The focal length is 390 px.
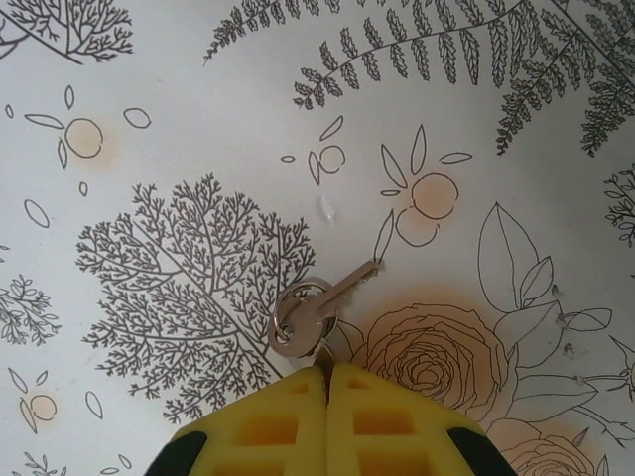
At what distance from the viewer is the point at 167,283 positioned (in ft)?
0.307

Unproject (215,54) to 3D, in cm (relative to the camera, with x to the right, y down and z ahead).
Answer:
(-2.3, -4.0, 8.4)

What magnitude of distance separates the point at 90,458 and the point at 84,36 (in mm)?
106

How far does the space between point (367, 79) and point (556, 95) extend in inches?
1.59

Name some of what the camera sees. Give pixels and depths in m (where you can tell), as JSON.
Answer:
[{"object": "small round metal ring", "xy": [277, 323]}, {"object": "key", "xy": [342, 288], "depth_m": 0.091}]

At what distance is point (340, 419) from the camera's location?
2.65 inches

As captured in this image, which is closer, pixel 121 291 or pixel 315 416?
pixel 315 416

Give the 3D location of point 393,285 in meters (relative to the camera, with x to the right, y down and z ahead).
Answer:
(0.017, 0.011, 0.091)

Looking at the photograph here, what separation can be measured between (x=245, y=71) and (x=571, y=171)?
75 mm

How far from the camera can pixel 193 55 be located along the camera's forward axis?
85mm

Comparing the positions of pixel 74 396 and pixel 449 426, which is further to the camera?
pixel 74 396

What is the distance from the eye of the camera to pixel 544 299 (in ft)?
0.293

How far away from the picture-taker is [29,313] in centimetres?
9.7

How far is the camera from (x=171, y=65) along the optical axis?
85 millimetres

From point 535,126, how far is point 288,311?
6.9cm

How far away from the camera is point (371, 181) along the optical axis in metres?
0.087

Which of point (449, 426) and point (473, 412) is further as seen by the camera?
point (473, 412)

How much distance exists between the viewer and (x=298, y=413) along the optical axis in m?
0.071
